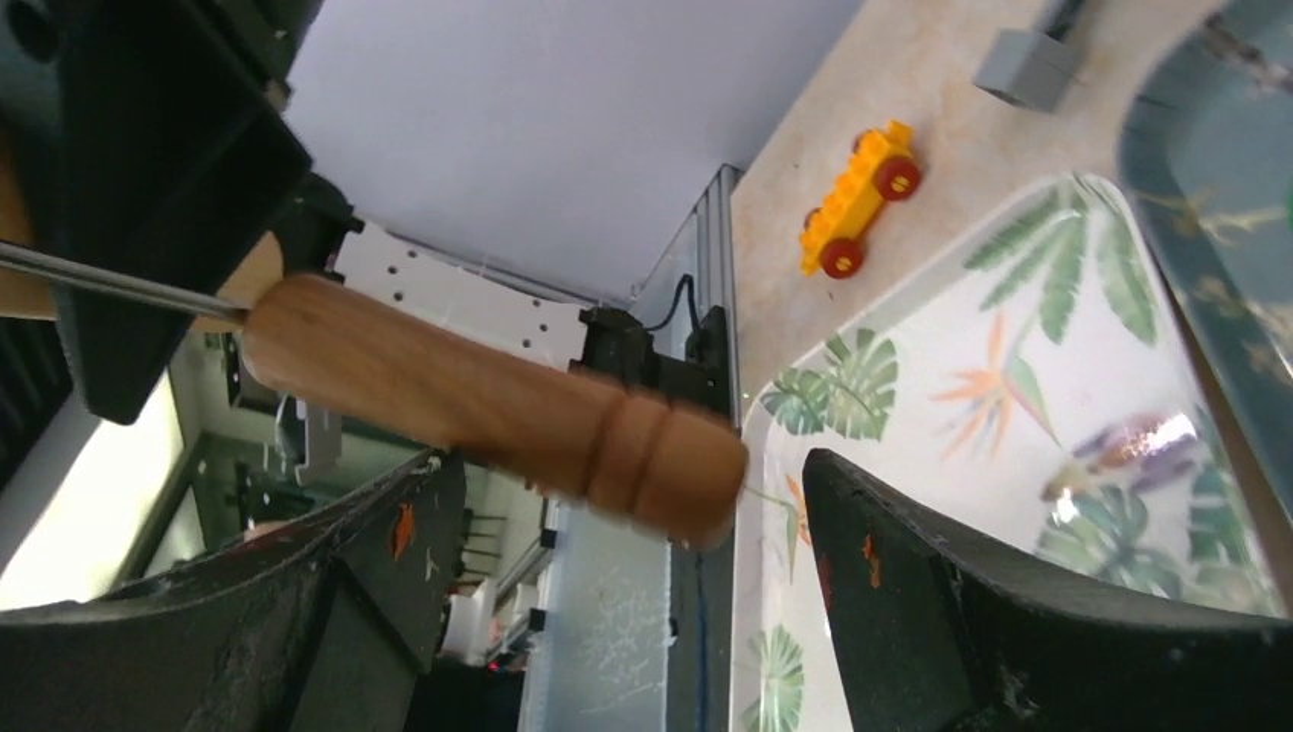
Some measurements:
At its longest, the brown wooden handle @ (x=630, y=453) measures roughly 113 mm.
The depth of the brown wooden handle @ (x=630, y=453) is 136 mm.
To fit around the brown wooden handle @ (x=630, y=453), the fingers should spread 23 mm.
